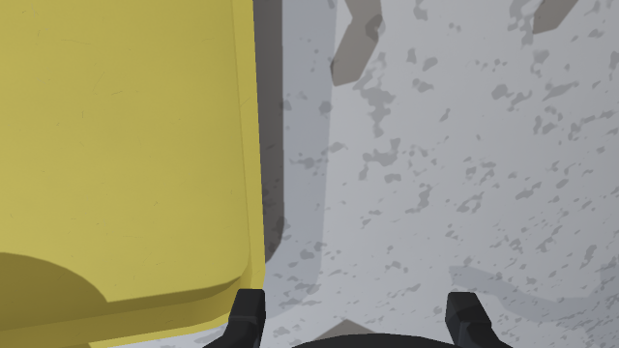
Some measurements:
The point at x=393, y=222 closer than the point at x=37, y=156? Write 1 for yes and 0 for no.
0
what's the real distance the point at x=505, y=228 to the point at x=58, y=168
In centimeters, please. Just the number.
25.1
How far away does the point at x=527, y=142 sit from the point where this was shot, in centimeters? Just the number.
23.0
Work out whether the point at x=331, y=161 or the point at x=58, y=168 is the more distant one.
point at x=331, y=161
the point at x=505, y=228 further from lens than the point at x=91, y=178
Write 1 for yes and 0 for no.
1
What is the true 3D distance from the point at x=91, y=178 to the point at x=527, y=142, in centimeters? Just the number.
22.0
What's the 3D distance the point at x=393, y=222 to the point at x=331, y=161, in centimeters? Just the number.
6.1
